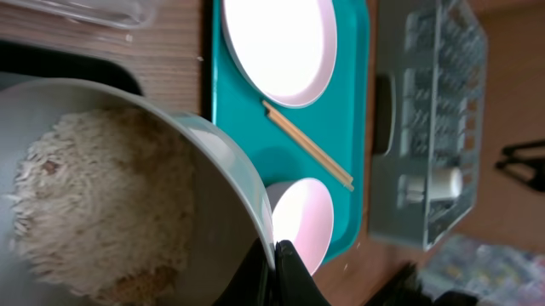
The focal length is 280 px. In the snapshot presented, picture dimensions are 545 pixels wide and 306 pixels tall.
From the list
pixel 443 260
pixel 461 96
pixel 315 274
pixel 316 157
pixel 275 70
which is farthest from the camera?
pixel 443 260

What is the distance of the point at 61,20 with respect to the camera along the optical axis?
18.4 centimetres

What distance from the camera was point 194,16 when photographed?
0.824 feet

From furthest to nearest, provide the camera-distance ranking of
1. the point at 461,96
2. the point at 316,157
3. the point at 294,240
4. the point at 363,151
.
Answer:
1. the point at 461,96
2. the point at 363,151
3. the point at 316,157
4. the point at 294,240

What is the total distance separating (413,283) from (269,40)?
654mm

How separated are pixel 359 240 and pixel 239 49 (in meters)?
0.40

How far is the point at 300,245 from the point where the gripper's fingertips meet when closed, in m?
0.27

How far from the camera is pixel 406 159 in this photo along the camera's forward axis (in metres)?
0.49

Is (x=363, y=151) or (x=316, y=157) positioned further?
(x=363, y=151)

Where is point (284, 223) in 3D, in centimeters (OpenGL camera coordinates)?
(1.4, -8.4, -33.7)

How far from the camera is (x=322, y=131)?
1.311ft

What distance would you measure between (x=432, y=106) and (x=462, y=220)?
0.74 m

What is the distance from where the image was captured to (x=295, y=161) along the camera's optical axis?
360mm

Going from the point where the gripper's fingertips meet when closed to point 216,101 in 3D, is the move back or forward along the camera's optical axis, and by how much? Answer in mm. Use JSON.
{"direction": "forward", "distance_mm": 166}

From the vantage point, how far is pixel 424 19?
0.47 meters

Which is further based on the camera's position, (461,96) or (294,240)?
(461,96)

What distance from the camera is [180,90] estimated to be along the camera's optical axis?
0.812 feet

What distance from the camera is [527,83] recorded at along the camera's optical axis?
2.829 ft

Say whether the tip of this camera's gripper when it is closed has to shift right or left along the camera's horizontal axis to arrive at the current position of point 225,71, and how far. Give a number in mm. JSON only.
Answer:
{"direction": "left", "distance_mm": 47}

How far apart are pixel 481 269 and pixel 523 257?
128mm

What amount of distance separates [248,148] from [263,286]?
0.798 feet

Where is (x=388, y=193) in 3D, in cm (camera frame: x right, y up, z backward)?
(21.5, -7.4, -51.5)

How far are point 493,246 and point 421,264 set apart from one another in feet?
1.18

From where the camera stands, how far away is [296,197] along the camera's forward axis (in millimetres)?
339

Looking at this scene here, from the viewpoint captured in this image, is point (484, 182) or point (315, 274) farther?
point (484, 182)

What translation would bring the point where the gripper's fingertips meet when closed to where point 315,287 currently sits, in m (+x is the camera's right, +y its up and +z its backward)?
(0.010, 0.004, 0.033)

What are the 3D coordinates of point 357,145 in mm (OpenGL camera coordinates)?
(141, 14, -467)
